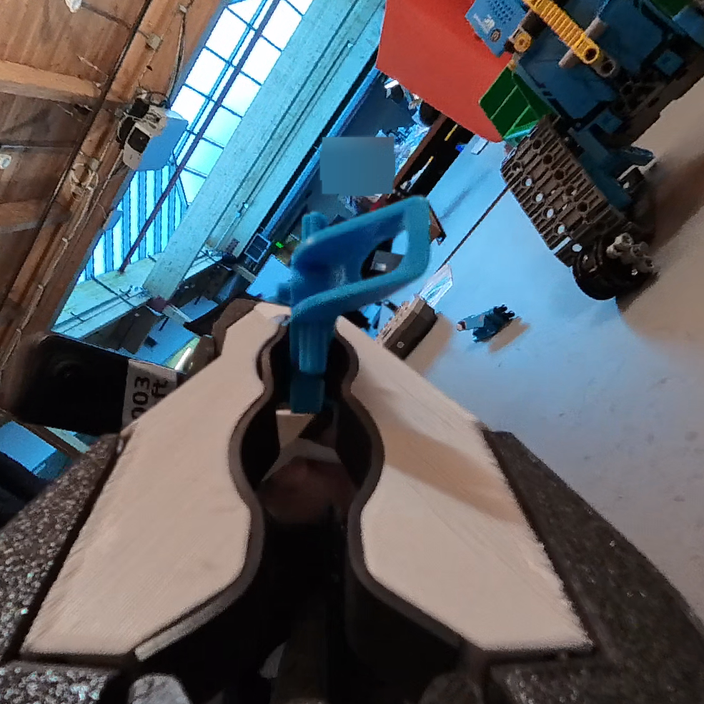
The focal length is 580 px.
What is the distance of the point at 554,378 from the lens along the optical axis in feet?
1.039

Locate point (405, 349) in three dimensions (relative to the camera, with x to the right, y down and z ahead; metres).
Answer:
(0.057, 0.002, 0.653)

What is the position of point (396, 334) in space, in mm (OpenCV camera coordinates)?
(45, -15, 638)

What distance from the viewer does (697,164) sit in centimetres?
34.5

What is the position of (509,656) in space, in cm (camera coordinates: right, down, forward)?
(1.7, 3.4, 6.3)

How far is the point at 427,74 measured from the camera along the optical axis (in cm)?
94.4

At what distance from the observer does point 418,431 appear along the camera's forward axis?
3.78 inches

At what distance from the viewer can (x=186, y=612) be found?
0.211 feet

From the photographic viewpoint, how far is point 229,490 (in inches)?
3.22

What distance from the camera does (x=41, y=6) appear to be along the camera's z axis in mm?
3915

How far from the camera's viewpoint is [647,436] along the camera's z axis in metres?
0.221

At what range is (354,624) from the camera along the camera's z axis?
74mm
